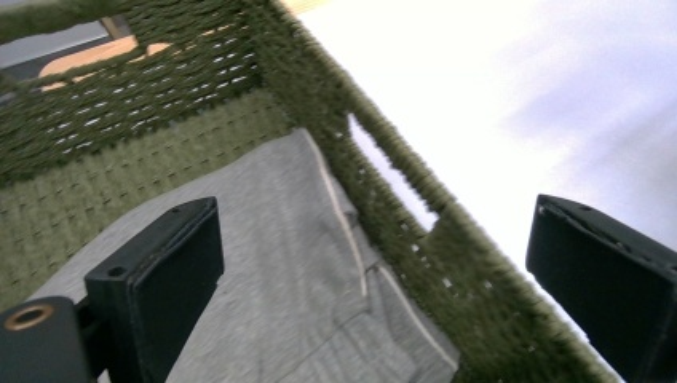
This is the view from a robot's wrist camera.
Question: Where in the image do you see any basket wall, and how far from the camera (in cm)? Answer 'not visible' if you can't see it.
Answer: (415, 240), 18.2cm

Question: How far does the spot at (497, 300) lie from the point of view of this shot? Tell me briefly.
Answer: Its depth is about 13.8cm.

Question: Estimate the distance between the camera and the grey cloth near (289, 264). Tell me briefly. Answer 'not visible' if you can't see it.
Answer: The grey cloth near (289, 264) sits about 20.4cm away.

Question: How far apart are the spot at (411, 246) and the spot at (224, 63) in real space, point to point? Tell me briefly.
Answer: That's roughly 22.2cm.

